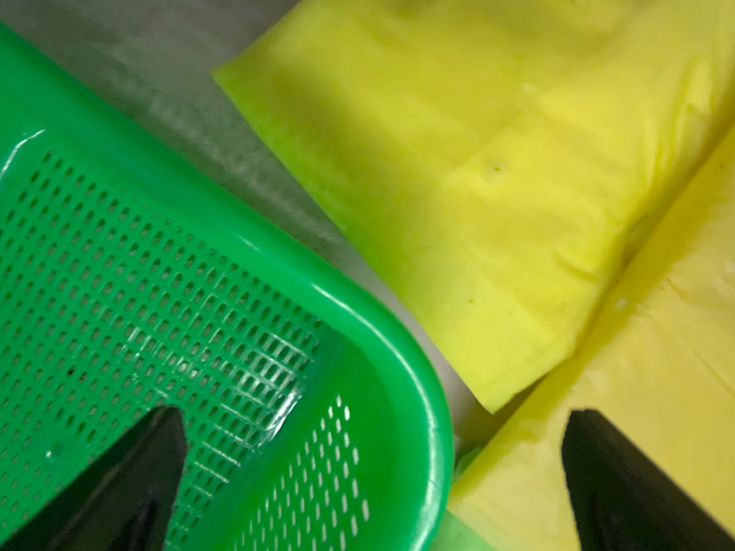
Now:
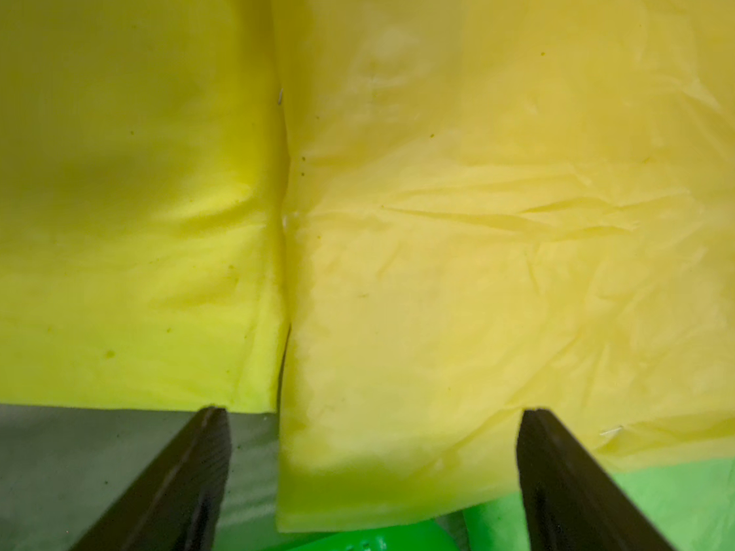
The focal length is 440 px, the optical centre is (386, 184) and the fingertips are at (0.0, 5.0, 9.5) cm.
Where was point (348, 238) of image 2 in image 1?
[652, 340]
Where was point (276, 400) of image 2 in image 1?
[512, 405]
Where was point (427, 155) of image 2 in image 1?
[729, 329]
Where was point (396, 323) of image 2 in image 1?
[630, 414]
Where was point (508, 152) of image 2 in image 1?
out of view
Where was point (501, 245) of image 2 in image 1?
[731, 418]
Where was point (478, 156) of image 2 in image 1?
out of view
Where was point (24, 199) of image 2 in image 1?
[514, 194]
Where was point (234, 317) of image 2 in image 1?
[543, 334]
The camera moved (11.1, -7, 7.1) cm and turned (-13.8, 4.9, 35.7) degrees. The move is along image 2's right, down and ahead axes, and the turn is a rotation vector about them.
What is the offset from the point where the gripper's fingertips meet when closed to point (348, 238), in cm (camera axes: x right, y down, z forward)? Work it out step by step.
Match in image 1: (652, 340)
Lens distortion: small
Without the rotation = (652, 340) rotated by (13.8, -4.9, -35.7) degrees = (610, 70)
Shift in x = 610 - 348 = 262 px
Pixels from centre = 610 - 386 = 224 px
Depth = (focal length · move right - pixels from centre · move ahead) / shift = (440 · 11.1 - 224 · 7.1) / 262 = (4884 - 1590.4) / 262 = 3293.6 / 262 = 12.6 cm
Right of the camera = (x - centre x) · depth / focal length = (348 - 386) · 12.6 / 440 = -1.1 cm
Down from the camera = (y - centre y) · depth / focal length = (238 - 184) · 12.6 / 440 = 1.5 cm
Offset = (right, down, depth) - fingertips = (-1.1, 1.5, 12.6) - (0.0, 5.0, 9.5) = (-1.1, -3.5, 3.1) cm
Is that point where the fingertips would close? no
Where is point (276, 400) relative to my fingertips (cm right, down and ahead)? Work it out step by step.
Match in image 1: (512, 405)
Lens distortion: small
Without the rotation = (512, 405) rotated by (13.8, -4.9, -35.7) degrees = (533, 196)
Shift in x = 533 - 276 = 257 px
Pixels from centre = 533 - 386 = 147 px
Depth = (focal length · move right - pixels from centre · move ahead) / shift = (440 · 11.1 - 147 · 7.1) / 257 = (4884 - 1043.7) / 257 = 3840.3 / 257 = 14.9 cm
Right of the camera ≈ -3.7 cm
Down from the camera ≈ 6.9 cm
Offset = (right, down, depth) - fingertips = (-3.7, 6.9, 14.9) - (0.0, 5.0, 9.5) = (-3.7, 1.9, 5.4) cm
Is that point where the fingertips would close? no
